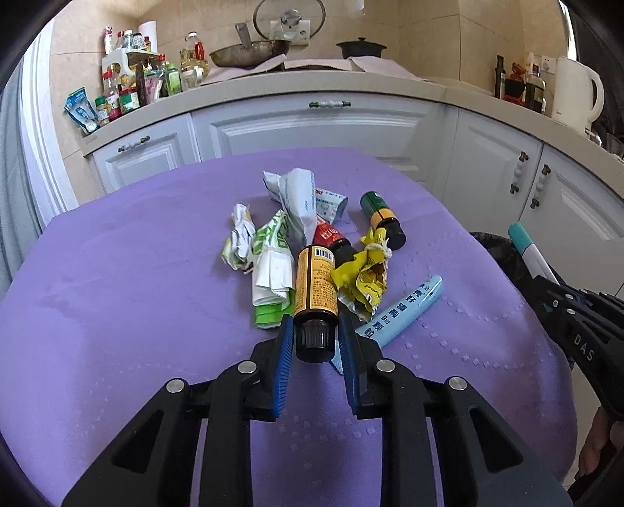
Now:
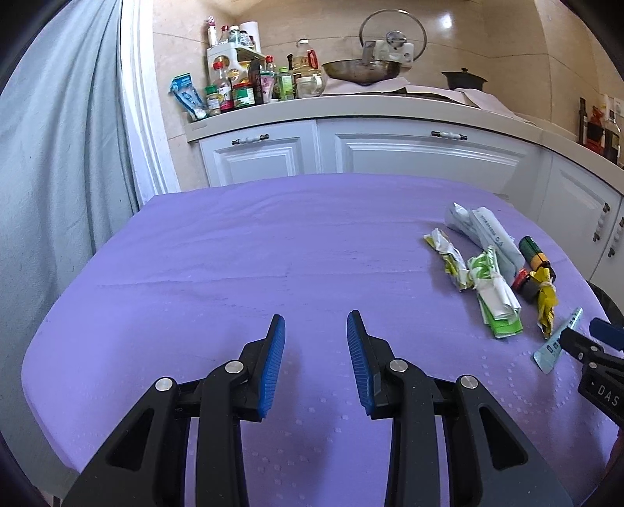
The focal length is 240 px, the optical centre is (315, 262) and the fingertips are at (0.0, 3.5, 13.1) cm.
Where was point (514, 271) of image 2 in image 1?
[302, 239]
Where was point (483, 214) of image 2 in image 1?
[289, 177]
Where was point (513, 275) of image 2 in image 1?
[301, 244]
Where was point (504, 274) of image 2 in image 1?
[291, 245]
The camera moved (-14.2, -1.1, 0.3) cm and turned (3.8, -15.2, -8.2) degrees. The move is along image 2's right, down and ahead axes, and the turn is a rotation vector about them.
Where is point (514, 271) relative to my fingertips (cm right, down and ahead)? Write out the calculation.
In image 1: (302, 239)
Lens distortion: too large to triangulate
Depth ≈ 15.8 cm
Right of the camera ≈ 17.7 cm
Down from the camera ≈ 0.8 cm
Offset = (right, down, depth) − fingertips = (17.7, 0.8, 15.8) − (0.0, 3.5, 13.1) = (17.7, -2.7, 2.7) cm
Would the fingertips close on that exact spot? no
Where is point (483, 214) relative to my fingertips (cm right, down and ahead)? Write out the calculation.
In image 1: (289, 177)
Lens distortion: too large to triangulate
Depth ≈ 21.3 cm
Right of the camera ≈ 18.6 cm
Down from the camera ≈ -5.2 cm
Offset = (right, down, depth) − fingertips = (18.6, -5.2, 21.3) − (0.0, 3.5, 13.1) = (18.6, -8.7, 8.2) cm
Would the fingertips close on that exact spot? no
